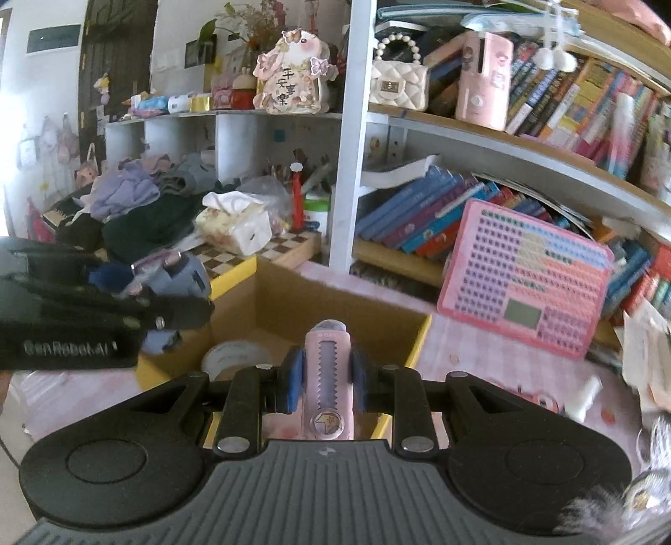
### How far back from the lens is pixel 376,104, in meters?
0.482

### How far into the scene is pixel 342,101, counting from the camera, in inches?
22.2

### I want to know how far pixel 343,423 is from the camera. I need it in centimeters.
11.5

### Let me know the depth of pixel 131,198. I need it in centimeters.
59.9

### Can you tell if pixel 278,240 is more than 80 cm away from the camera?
No.

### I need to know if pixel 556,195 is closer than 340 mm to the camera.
No.

